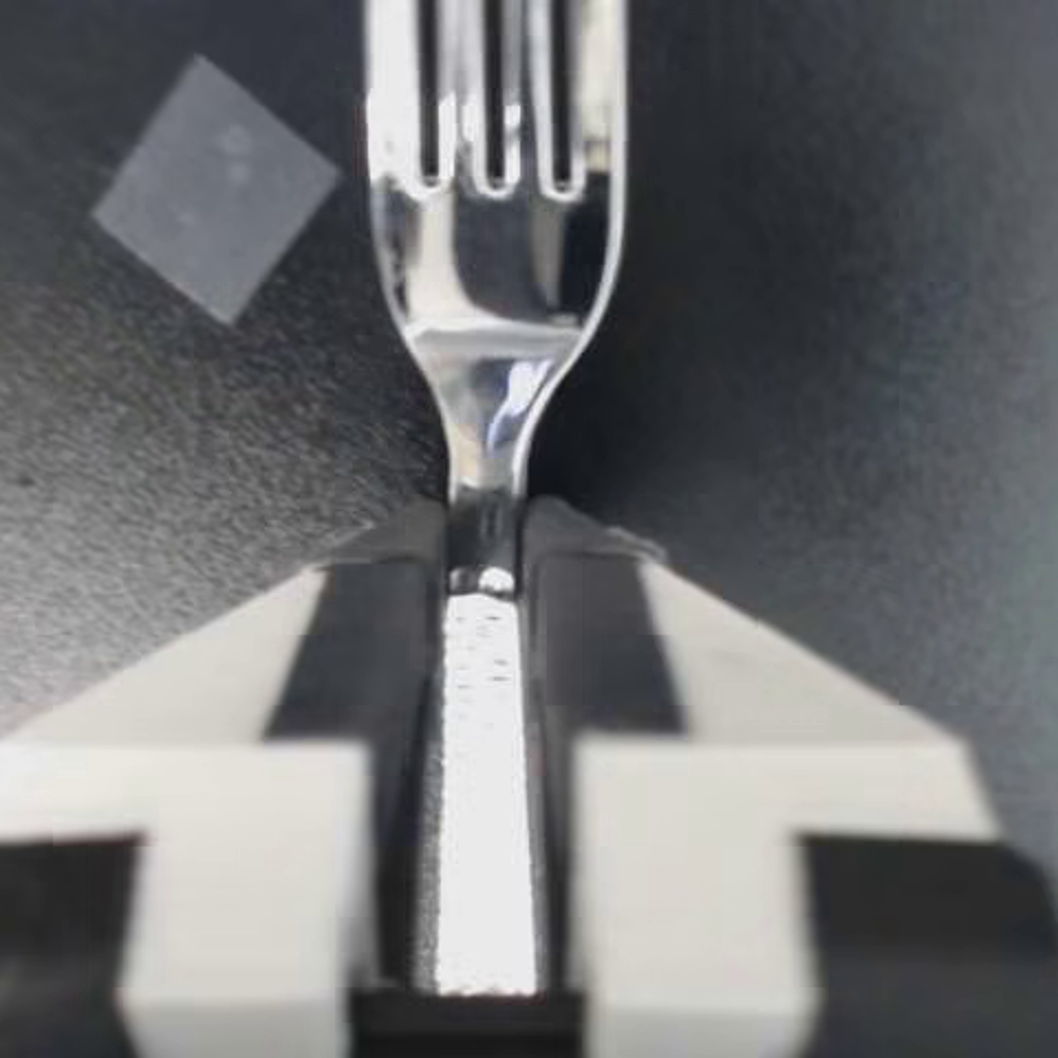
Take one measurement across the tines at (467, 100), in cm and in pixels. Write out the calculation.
Actual size ≈ 2.3 cm
Edges: (369, 100), (622, 100)
Size in pixels = 622 - 369 = 253 px
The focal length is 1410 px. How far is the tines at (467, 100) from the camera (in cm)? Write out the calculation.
Depth = focal length · actual size / size in pixels = 1410 · 2.3 / 253 = 12.8 cm
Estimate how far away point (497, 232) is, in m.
0.130
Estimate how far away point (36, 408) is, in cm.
16.2
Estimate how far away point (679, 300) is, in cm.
15.0
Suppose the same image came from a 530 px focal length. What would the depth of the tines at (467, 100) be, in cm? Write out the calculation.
Depth = focal length · actual size / size in pixels = 530 · 2.3 / 253 = 4.8 cm
